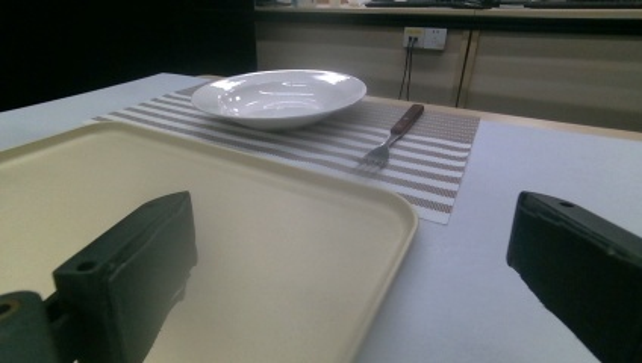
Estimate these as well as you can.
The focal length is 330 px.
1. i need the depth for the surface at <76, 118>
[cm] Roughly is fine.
43 cm
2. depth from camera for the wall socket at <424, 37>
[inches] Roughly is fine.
54 in
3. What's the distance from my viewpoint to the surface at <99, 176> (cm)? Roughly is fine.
29 cm
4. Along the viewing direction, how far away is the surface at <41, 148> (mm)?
334 mm
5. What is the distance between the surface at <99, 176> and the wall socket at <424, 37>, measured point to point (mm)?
1398 mm
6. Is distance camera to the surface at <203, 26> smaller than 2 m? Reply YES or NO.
YES
